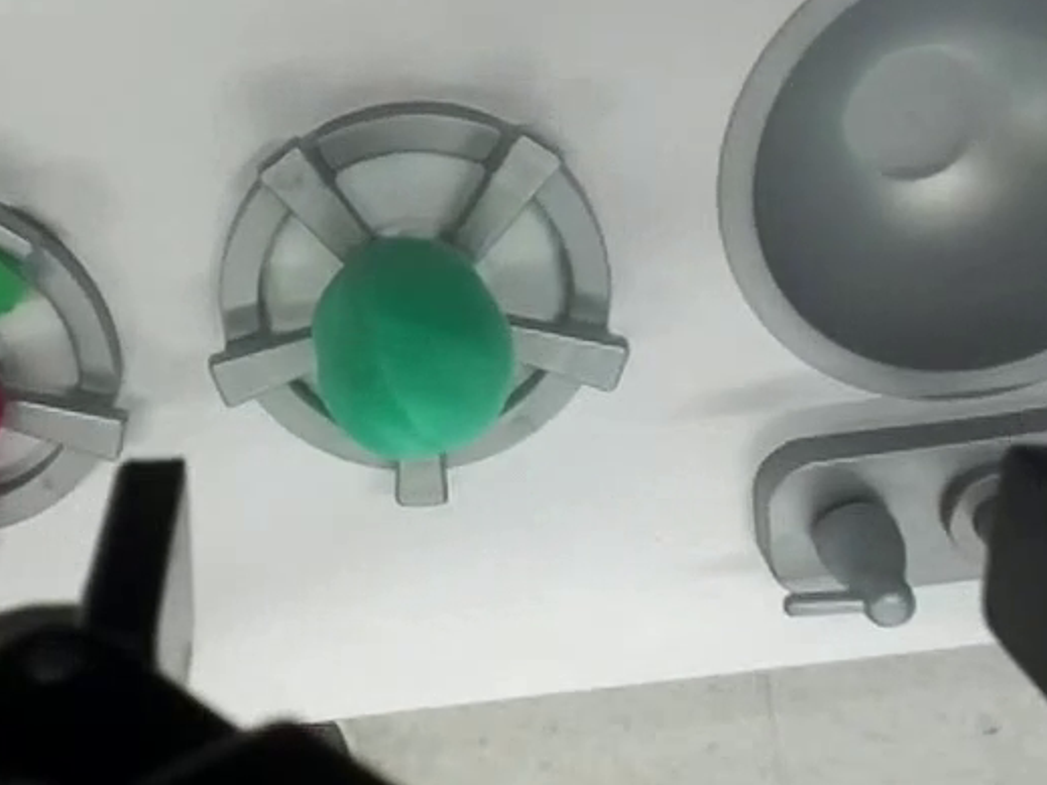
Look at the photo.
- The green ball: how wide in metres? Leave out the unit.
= 0.063
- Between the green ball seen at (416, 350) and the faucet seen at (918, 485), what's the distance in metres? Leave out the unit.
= 0.193
